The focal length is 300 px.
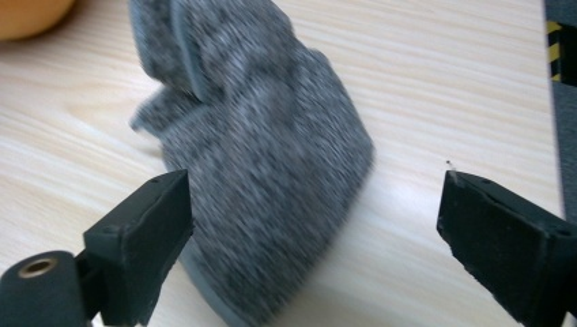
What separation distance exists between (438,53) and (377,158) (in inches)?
4.26

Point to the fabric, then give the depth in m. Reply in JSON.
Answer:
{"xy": [266, 157], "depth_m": 0.122}

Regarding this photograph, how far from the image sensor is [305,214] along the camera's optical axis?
13.2cm

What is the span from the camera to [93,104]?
19.5 centimetres

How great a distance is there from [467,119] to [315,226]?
13.0cm

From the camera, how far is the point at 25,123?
0.19m

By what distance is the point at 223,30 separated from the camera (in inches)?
4.82

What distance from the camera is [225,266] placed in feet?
0.41

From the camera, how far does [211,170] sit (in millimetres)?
133

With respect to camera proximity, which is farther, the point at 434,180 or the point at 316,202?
the point at 434,180

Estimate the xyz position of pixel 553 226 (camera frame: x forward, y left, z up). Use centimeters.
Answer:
(6.1, -5.5, -1.3)

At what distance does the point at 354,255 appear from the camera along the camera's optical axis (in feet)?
0.49

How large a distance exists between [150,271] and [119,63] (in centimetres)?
19.7

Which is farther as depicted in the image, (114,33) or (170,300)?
(114,33)

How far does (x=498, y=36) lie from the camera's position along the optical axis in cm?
23.0

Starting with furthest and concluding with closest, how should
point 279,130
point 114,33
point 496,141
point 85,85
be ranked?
point 114,33 > point 85,85 > point 496,141 > point 279,130

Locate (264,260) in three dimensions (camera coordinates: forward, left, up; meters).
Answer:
(0.125, 0.010, -0.041)

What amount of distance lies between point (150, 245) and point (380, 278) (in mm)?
114
